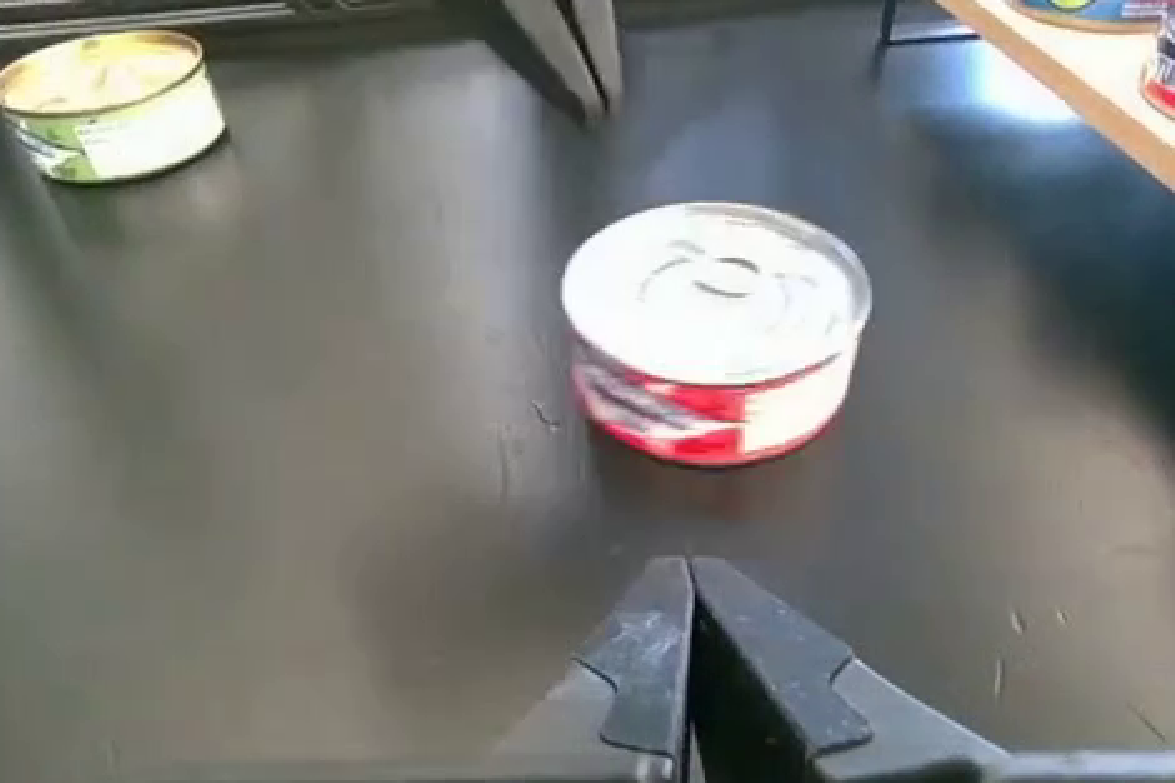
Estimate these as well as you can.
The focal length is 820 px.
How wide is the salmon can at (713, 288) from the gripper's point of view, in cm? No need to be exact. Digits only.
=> 7
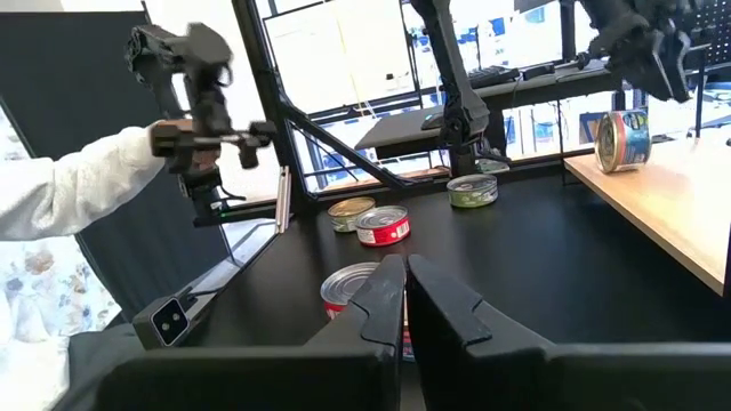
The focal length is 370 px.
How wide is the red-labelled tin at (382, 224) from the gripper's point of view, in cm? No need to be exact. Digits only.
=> 8
